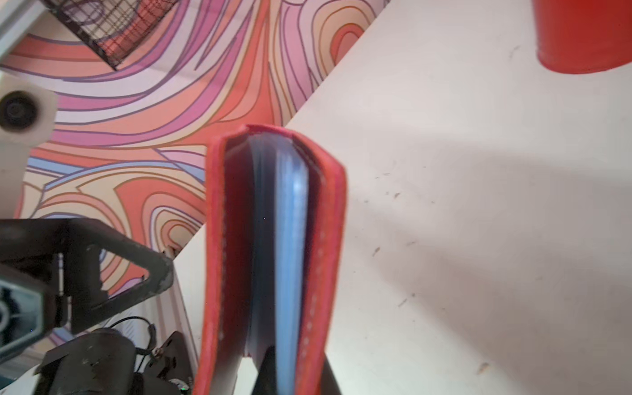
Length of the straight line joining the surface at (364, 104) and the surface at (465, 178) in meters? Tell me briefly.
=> Just about 0.211 meters.
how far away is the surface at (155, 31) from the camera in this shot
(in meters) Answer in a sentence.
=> It's 0.458 meters away.
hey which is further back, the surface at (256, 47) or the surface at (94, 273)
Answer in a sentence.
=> That's the surface at (256, 47).
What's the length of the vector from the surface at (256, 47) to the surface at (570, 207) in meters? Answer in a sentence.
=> My estimate is 0.505 meters.
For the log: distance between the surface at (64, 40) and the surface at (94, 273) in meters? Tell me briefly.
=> Best guess: 0.409 meters.
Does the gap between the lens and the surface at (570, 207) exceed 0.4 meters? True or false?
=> false
